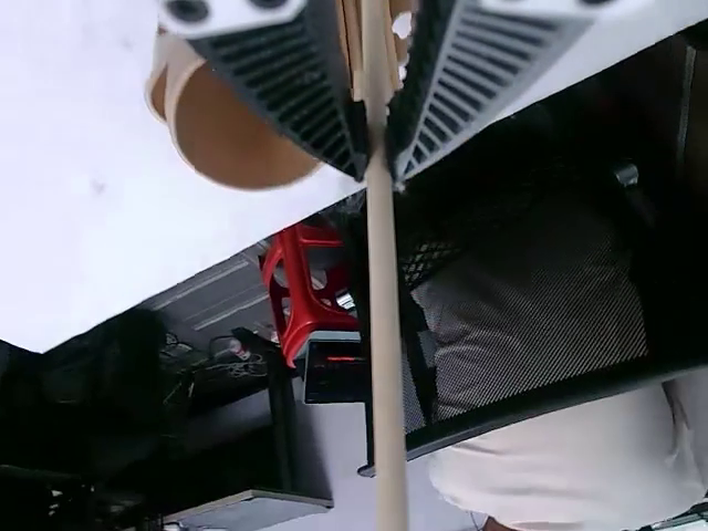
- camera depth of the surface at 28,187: 42.5cm
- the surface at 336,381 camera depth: 113.7cm
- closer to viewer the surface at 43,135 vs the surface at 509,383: the surface at 43,135
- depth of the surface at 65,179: 42.6cm
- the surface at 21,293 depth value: 52.2cm
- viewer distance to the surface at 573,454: 68.2cm
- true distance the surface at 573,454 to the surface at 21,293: 69.5cm
